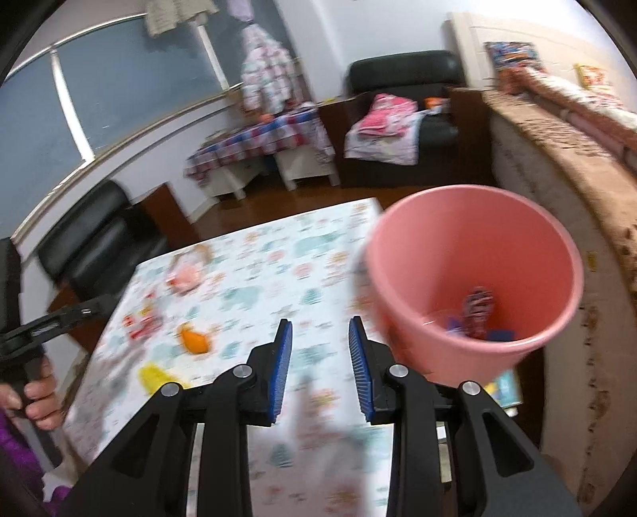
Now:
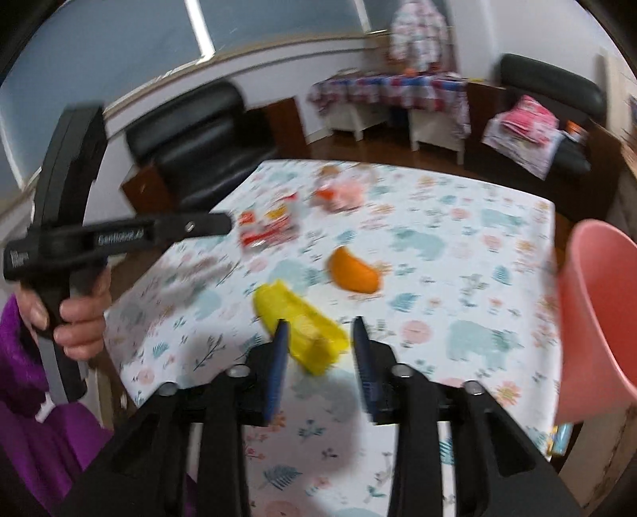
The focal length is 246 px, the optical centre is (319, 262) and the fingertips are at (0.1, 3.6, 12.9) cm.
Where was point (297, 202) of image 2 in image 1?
[153, 297]
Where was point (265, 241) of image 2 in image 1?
[145, 334]
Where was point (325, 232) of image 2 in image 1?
[180, 313]
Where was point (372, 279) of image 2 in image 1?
[202, 342]
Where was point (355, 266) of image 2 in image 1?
[191, 336]
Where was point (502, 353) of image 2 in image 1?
[313, 366]
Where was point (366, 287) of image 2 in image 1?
[202, 349]
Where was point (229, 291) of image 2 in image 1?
[131, 379]
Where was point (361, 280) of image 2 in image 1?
[197, 345]
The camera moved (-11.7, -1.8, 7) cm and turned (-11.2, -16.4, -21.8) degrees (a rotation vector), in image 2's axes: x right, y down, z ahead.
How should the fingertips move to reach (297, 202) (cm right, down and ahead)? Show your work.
Same point in image 1: (153, 297)
Lens distortion: too large to triangulate
Depth: about 29.2 cm
Right of the camera: about -2.7 cm
Down from the camera: about -7.3 cm
From the fingertips = (right, down, depth) - fingertips = (-2.7, -7.3, 29.2) - (0.1, 3.6, 12.9) = (-2.8, -10.9, 16.3) cm
Would closing now pinch that exact spot? no
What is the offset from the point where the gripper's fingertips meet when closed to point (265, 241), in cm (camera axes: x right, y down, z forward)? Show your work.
Same point in image 1: (145, 334)
Lens distortion: too large to triangulate
Depth: about 28.1 cm
Right of the camera = (x - centre x) * depth / focal length = (265 - 319) * 28.1 / 246 = -6.2 cm
Down from the camera = (y - centre y) * depth / focal length = (241 - 262) * 28.1 / 246 = -2.4 cm
From the fingertips = (right, down, depth) - fingertips = (-6.2, -2.4, 28.1) - (0.1, 3.6, 12.9) = (-6.3, -6.0, 15.2) cm
Would closing now pinch that exact spot? no
